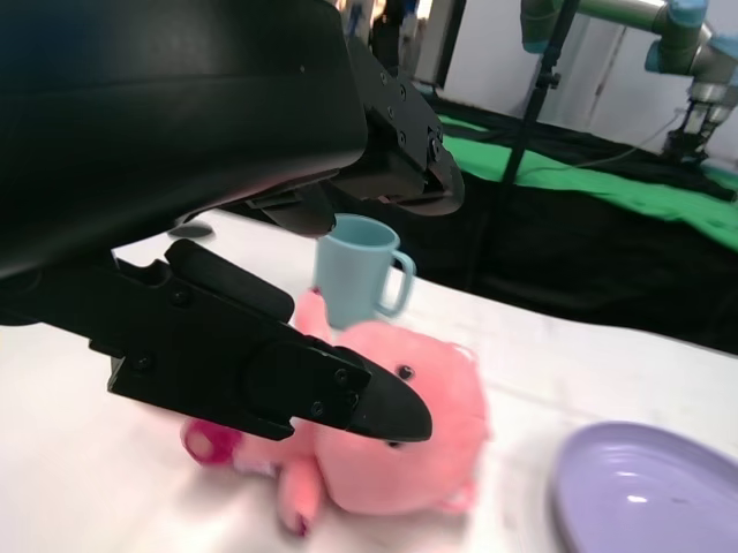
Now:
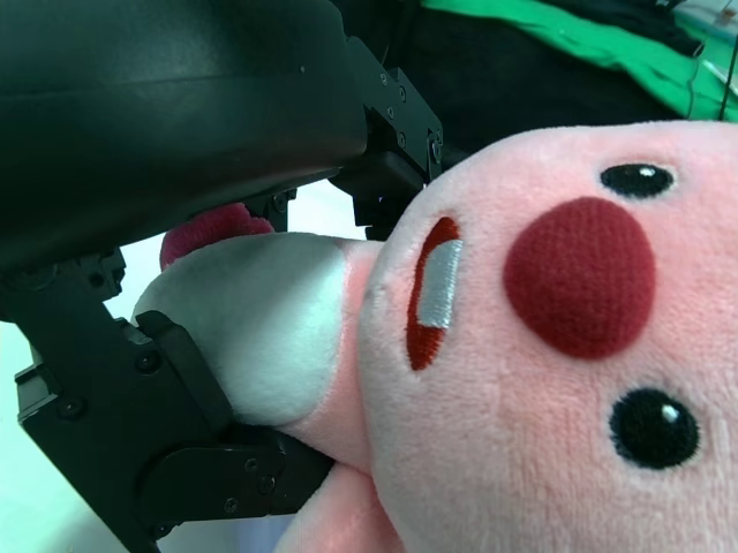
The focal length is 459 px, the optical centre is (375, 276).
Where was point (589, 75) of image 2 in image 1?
[657, 227]
